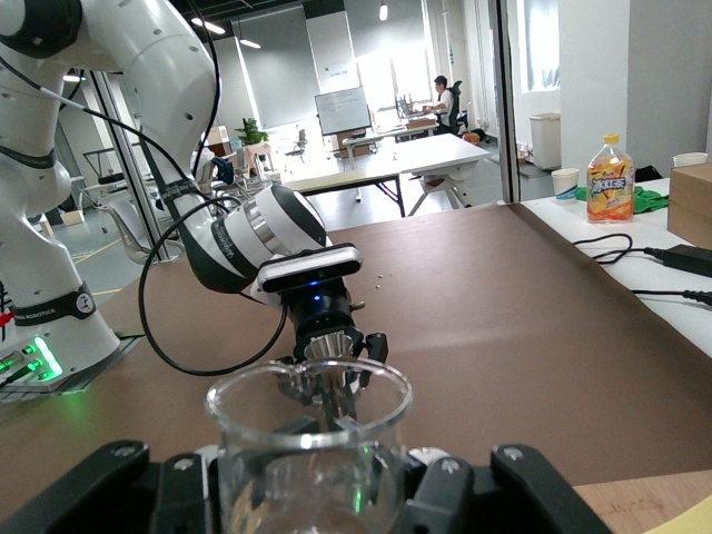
The picture puts the spot at pixel x=662, y=476 at a depth of thirty-seven centimetres.
The spot at pixel x=159, y=368 sits deeper in the scene than the spot at pixel x=206, y=277, by twenty-four centimetres.
The estimated depth of the spot at pixel x=313, y=416 from the camera is fourteen centimetres.
Checking the spot at pixel x=340, y=396 against the spot at pixel x=630, y=423, the one with less depth is the spot at pixel x=340, y=396.
From the viewpoint of this photo, the spot at pixel x=165, y=87 is fifty-one centimetres away.
